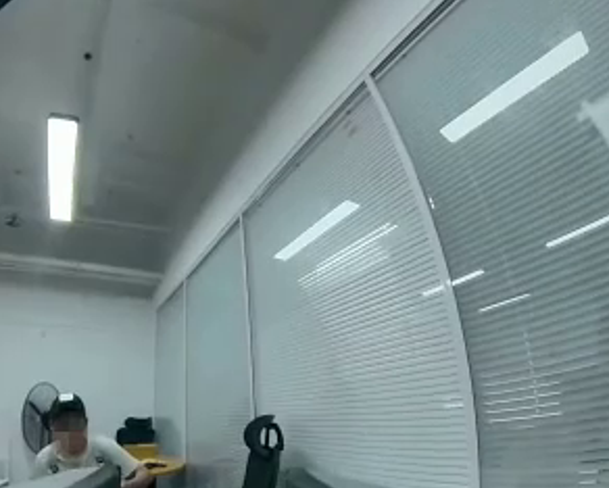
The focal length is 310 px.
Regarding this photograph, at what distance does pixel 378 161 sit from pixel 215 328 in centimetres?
142.6

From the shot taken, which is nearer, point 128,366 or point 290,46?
point 290,46

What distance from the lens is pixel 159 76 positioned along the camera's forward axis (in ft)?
7.484

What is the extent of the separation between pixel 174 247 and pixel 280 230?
188.3cm

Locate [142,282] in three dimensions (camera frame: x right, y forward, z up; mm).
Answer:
(-1803, 3238, -389)

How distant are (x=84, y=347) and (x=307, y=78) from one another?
3.258 m

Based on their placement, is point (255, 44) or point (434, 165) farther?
point (255, 44)

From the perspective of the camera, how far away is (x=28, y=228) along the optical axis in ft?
9.161

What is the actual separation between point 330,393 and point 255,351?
0.580m

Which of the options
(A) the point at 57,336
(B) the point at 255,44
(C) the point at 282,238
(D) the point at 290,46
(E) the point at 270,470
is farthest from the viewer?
(A) the point at 57,336

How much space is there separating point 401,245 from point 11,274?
388.4 centimetres

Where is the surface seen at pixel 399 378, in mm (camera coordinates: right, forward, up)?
(306, 932, -393)

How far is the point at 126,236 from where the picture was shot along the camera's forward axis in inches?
138.05

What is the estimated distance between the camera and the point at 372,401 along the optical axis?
97.8 cm

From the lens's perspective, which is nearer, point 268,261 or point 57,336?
point 268,261

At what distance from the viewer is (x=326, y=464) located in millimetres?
1023

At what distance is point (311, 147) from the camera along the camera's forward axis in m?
1.569

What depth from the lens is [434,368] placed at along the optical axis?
2.825 feet

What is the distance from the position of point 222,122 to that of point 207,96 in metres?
0.245

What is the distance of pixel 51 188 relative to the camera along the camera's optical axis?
1.915 metres

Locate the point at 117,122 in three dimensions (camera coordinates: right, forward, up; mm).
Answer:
(-1572, 2499, 1175)

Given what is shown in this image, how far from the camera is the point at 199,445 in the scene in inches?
71.83

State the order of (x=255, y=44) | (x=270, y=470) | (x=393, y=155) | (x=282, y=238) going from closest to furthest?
(x=270, y=470), (x=393, y=155), (x=282, y=238), (x=255, y=44)
